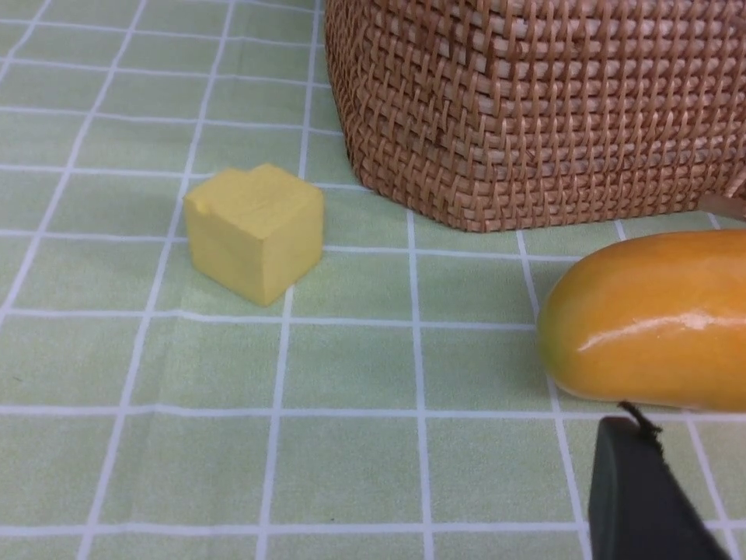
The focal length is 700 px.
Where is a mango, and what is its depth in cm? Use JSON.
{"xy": [709, 319], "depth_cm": 21.1}
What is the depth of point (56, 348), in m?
0.230
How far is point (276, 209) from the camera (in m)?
0.241
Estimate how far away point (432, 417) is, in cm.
23.1
